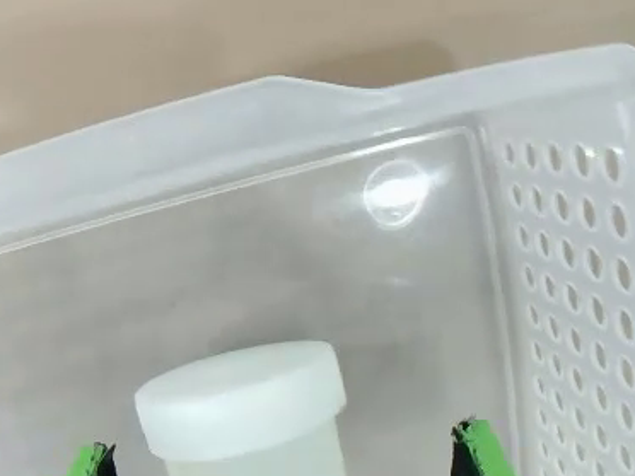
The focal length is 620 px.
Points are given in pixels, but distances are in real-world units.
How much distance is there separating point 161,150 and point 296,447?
0.238ft

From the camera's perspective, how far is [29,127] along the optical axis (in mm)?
164

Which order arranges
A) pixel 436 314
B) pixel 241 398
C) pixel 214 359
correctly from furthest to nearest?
pixel 436 314, pixel 214 359, pixel 241 398

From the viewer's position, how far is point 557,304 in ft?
0.514

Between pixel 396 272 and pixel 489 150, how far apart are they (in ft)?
0.144

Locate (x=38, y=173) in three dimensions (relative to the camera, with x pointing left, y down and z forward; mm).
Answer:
(44, -11, 92)

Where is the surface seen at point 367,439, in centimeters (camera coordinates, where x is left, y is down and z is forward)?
(-1.7, 6.4, 19.1)

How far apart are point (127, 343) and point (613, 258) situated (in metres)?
0.134

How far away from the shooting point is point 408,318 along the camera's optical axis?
183 mm

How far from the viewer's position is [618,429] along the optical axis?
0.136 m

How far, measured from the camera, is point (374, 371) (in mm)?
186

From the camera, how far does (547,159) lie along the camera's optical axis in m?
0.143

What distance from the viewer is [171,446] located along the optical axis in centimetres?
13.2

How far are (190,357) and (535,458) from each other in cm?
11.8

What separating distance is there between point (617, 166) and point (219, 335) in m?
0.117

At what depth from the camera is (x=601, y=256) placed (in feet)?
0.430

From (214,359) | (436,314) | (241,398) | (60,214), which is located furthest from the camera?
(436,314)

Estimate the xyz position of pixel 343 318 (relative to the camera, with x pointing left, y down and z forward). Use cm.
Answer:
(-0.8, 2.3, 18.1)

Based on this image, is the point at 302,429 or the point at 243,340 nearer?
the point at 302,429

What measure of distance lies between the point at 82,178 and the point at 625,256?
10.8 cm

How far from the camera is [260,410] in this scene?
0.127 metres

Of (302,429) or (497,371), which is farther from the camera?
(497,371)
